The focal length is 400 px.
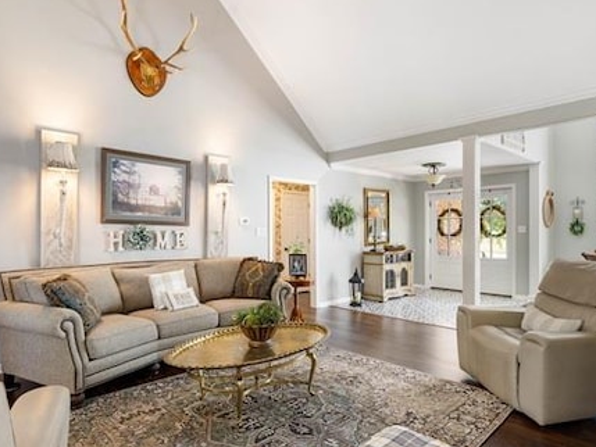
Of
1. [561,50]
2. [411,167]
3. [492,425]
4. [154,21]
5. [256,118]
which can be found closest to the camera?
[492,425]

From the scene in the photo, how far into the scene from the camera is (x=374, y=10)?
429cm

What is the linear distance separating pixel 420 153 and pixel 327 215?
180cm

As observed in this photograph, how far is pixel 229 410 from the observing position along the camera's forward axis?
2.76 metres

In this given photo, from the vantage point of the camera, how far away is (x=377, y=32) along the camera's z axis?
14.8 feet

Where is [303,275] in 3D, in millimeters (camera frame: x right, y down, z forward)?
(74, 720, 5504)

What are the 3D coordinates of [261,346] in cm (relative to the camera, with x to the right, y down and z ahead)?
(-26, 87, 281)

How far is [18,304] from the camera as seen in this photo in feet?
10.2

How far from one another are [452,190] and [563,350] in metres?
5.88

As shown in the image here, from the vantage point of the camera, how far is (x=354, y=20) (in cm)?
448

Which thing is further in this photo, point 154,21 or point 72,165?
point 154,21

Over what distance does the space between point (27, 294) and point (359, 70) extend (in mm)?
4336

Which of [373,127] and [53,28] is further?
[373,127]

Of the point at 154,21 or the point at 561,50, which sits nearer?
the point at 561,50

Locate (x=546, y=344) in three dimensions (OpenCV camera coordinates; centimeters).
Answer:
(157, 77, 253)

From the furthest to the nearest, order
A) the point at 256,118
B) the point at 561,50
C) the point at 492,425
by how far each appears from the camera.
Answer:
the point at 256,118 → the point at 561,50 → the point at 492,425

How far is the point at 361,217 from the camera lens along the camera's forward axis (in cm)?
744

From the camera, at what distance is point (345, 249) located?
23.4ft

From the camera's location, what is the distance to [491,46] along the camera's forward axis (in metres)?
4.07

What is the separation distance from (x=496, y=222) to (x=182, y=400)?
6642 millimetres

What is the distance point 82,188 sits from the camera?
13.6ft

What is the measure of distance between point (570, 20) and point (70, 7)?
4.74 meters

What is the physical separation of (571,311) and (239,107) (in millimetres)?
4431
